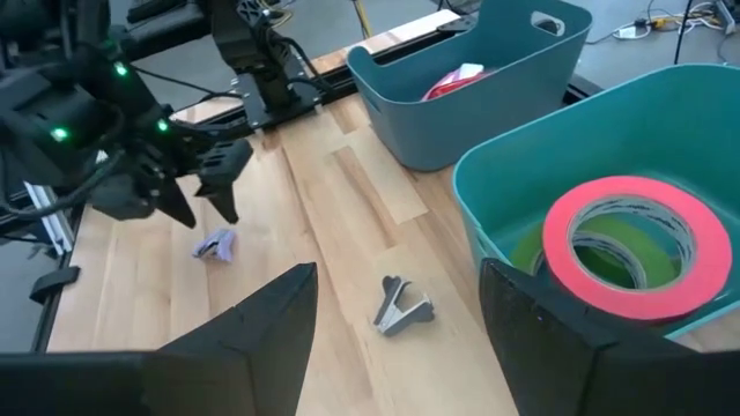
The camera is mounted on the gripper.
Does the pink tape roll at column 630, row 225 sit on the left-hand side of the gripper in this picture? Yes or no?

no

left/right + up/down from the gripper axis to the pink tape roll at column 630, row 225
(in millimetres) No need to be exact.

210 mm to the right, then 66 mm down

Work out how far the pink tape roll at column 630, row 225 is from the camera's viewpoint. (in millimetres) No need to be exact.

310 mm

